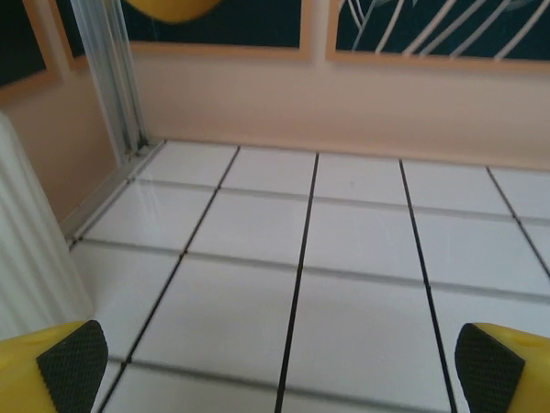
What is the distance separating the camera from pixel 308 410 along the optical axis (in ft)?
0.675

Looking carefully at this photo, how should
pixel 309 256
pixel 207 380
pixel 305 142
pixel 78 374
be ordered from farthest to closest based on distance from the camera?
pixel 305 142, pixel 309 256, pixel 207 380, pixel 78 374

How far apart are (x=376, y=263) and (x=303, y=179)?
0.458 feet

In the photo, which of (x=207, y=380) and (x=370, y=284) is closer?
(x=207, y=380)

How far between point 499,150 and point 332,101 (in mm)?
217

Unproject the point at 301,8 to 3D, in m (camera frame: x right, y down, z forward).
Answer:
(0.030, -0.220, 0.402)

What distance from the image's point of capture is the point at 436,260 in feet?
0.995

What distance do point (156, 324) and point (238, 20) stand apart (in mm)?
345

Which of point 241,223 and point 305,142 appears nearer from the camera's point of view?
point 241,223

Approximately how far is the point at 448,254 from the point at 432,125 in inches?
8.04

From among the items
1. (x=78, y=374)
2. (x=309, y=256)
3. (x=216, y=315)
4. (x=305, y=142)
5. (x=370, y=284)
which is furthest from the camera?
(x=305, y=142)

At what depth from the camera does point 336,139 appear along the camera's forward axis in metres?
0.485

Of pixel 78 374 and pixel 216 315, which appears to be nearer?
pixel 78 374

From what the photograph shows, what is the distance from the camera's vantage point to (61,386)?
7.9 cm

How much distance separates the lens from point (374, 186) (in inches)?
15.53

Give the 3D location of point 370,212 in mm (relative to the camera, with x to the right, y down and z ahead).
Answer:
(94, 5, 358)

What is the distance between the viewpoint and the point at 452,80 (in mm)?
416

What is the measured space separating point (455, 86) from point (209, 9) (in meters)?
0.300

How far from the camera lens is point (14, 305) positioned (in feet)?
0.646

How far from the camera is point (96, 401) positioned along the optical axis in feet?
0.686

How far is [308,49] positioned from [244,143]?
153mm

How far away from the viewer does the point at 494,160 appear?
45.9 cm

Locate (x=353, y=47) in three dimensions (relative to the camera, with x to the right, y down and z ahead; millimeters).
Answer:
(91, -182, 415)
